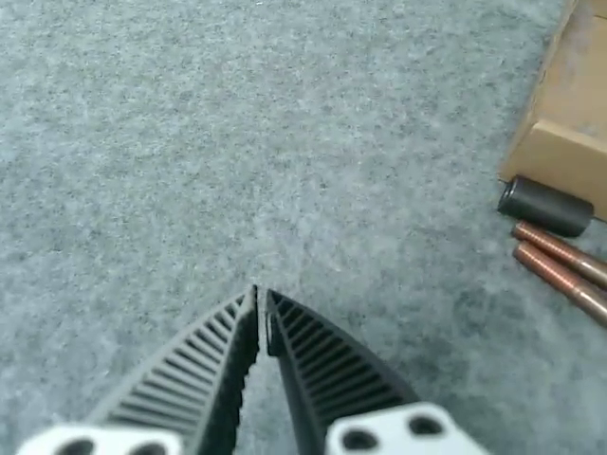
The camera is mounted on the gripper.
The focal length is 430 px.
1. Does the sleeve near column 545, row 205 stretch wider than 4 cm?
Nope.
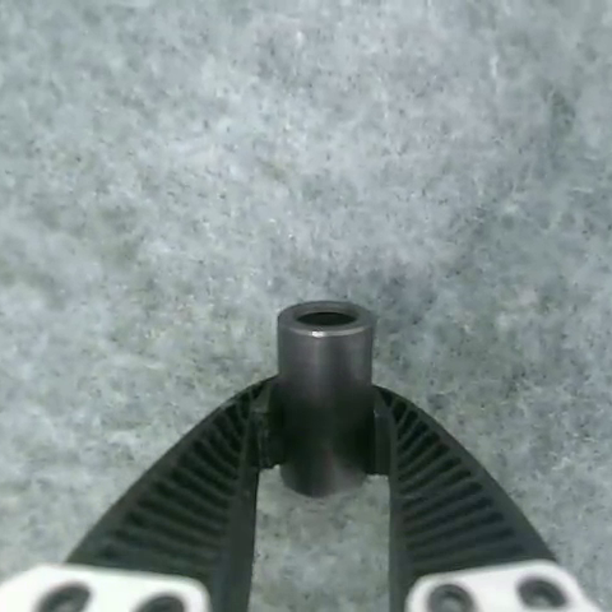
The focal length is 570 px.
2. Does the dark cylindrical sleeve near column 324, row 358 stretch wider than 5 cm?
Nope.
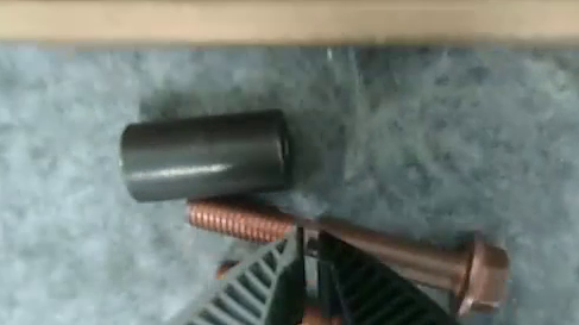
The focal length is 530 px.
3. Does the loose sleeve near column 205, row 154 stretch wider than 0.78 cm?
Yep.
